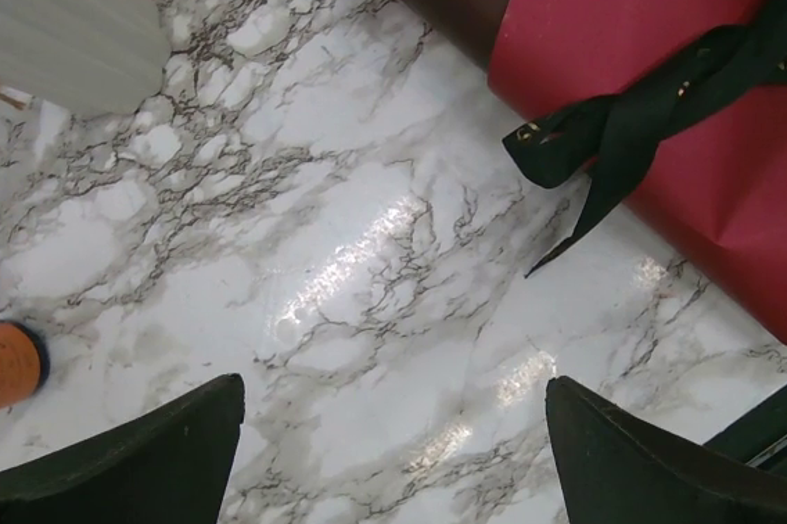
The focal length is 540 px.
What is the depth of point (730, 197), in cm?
26.5
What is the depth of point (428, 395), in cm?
34.3
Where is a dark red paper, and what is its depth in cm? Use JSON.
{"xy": [748, 190], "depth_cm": 26.5}
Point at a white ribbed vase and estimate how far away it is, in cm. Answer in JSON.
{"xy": [81, 45], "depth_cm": 25.4}
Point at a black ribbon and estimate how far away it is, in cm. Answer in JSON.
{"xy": [622, 128], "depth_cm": 24.0}
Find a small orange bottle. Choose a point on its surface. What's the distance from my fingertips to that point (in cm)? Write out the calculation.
Where the fingertips would meet: pixel (391, 387), depth ≈ 14.9 cm
Small orange bottle: pixel (10, 363), depth ≈ 32.4 cm
Forward = object depth - fingertip depth = 32.4 - 14.9 = 17.5 cm
Right of the fingertips ≈ -23.8 cm
Down from the fingertips ≈ 0.9 cm
Total distance = √(forward² + right² + down²) = √(17.5² + (-23.8)² + 0.9²) = 29.6 cm
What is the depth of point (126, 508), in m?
0.090
